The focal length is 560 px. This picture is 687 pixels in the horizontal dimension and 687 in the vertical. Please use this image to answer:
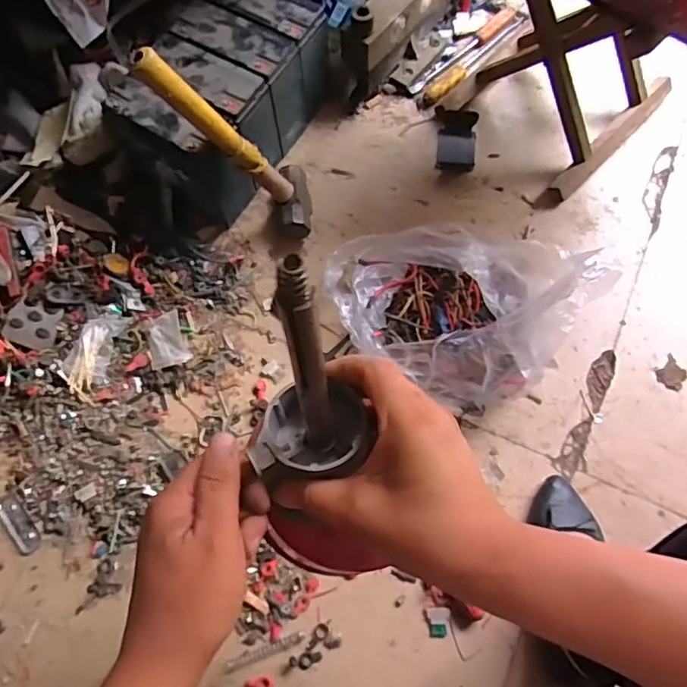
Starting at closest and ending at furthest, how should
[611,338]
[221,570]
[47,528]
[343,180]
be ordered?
[221,570] → [47,528] → [611,338] → [343,180]

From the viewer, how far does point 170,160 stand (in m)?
0.774

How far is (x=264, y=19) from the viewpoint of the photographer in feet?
2.663

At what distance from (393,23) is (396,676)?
93.7cm

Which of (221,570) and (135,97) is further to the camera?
(135,97)

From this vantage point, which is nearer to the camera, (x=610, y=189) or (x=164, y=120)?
(x=164, y=120)

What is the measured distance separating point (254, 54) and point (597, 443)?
0.714 m

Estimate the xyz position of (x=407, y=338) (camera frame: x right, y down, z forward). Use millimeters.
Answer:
(88, -7, 779)

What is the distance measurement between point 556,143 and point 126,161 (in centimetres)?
68.6

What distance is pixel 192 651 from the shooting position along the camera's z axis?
0.268 meters

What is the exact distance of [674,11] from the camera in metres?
0.587

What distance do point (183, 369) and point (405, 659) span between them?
18.62 inches

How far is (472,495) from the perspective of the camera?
0.277 m

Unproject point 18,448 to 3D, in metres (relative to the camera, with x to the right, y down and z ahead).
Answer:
(-0.443, 0.143, 0.768)

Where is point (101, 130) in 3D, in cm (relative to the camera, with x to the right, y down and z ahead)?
(-35.8, -31.6, 83.4)

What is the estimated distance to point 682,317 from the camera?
807 millimetres

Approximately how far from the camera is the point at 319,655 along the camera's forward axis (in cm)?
67.9

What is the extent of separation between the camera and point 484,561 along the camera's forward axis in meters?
0.264

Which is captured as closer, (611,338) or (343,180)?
(611,338)

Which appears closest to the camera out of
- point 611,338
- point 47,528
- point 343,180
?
point 47,528

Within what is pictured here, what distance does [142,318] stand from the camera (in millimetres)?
819

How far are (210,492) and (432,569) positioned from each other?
0.384 feet

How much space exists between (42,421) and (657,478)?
2.740 ft
